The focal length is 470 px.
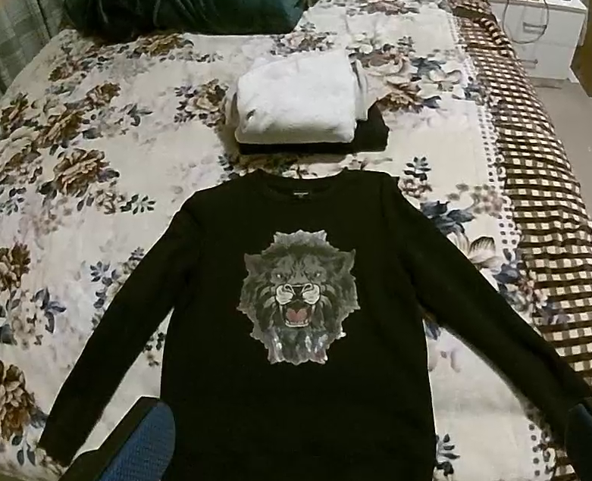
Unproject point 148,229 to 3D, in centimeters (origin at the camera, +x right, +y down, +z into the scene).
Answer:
(-29.5, -2.3, 90.2)

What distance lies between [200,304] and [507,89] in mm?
894

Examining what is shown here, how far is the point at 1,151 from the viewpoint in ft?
3.778

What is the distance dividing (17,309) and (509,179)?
1.034 meters

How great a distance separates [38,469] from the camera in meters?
0.664

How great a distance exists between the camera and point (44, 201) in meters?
0.999

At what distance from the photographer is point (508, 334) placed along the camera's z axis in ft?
2.147

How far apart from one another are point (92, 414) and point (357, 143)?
726mm

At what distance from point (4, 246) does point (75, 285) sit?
0.272 metres

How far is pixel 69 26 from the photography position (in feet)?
5.321

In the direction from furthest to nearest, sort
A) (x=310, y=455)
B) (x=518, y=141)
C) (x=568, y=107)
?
1. (x=568, y=107)
2. (x=518, y=141)
3. (x=310, y=455)

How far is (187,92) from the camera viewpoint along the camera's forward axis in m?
1.166

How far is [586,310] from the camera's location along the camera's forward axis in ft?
2.210

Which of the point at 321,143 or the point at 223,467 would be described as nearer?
the point at 223,467

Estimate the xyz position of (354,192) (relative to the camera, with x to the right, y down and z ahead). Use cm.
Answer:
(10.7, -8.9, 85.8)

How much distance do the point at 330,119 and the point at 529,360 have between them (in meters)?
0.567

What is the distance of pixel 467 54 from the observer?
1.173 meters

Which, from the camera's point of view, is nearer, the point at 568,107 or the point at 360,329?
the point at 360,329

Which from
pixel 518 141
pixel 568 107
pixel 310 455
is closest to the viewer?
pixel 310 455

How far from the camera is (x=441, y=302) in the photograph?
706 millimetres

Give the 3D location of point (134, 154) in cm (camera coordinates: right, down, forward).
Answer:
(-38.2, -20.1, 103.9)

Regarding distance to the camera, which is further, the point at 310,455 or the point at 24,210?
the point at 24,210

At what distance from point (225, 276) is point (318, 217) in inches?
7.82
